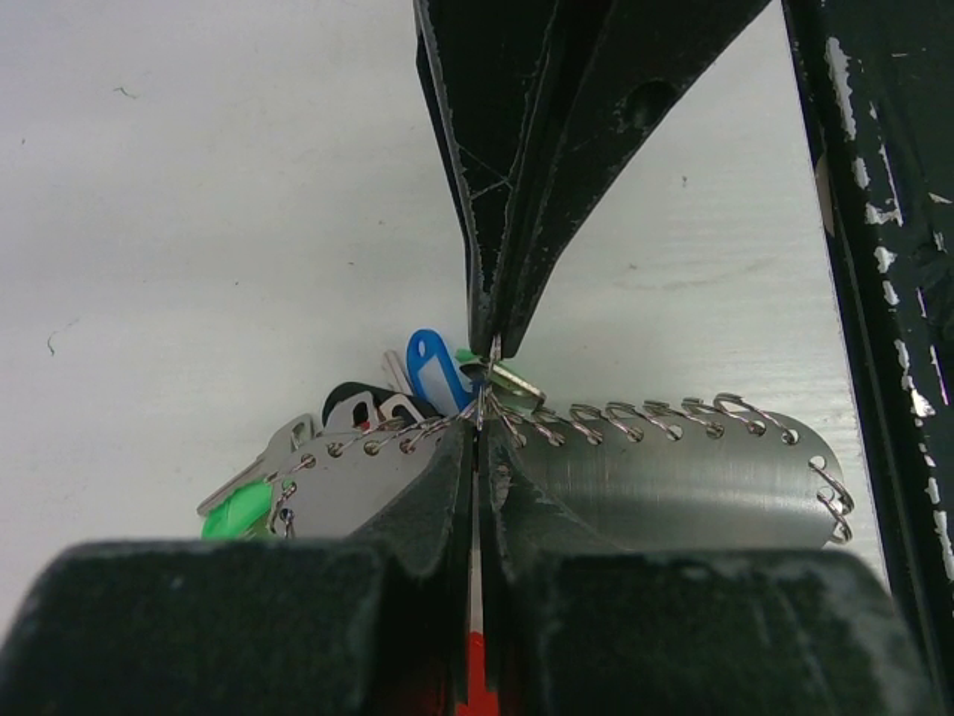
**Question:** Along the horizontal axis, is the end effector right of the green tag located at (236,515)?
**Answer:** Yep

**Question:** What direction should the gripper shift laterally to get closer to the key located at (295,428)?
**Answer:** left

